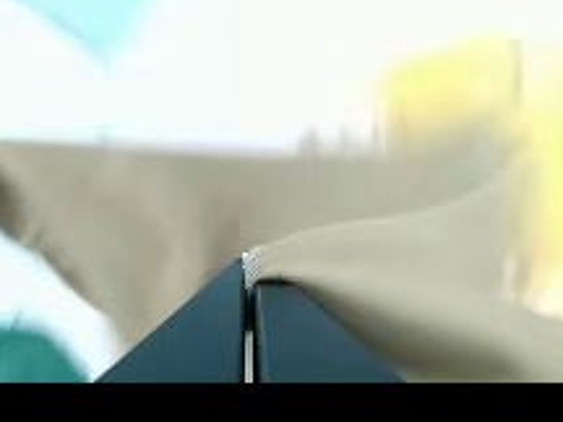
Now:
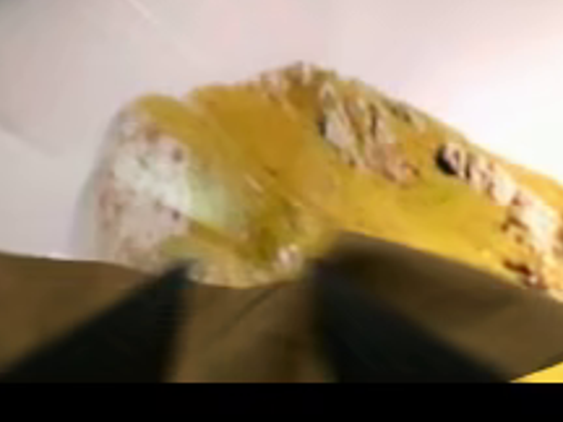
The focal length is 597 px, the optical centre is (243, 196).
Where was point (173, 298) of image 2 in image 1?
on the gripper
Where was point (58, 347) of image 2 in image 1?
on the gripper
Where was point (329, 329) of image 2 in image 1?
on the gripper
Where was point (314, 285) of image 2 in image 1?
on the gripper
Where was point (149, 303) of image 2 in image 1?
on the gripper
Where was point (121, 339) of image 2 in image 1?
on the gripper
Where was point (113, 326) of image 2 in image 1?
on the gripper
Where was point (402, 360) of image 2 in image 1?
on the gripper
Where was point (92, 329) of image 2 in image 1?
on the gripper
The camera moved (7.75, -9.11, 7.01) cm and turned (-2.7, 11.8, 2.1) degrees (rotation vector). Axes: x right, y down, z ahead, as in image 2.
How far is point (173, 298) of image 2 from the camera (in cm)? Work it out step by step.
Same point in image 1: it moves with the camera, so can't triangulate
Depth by eye ~ 16.6 cm
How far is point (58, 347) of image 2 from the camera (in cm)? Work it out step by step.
Same point in image 1: it moves with the camera, so can't triangulate
Depth by eye ~ 13.0 cm
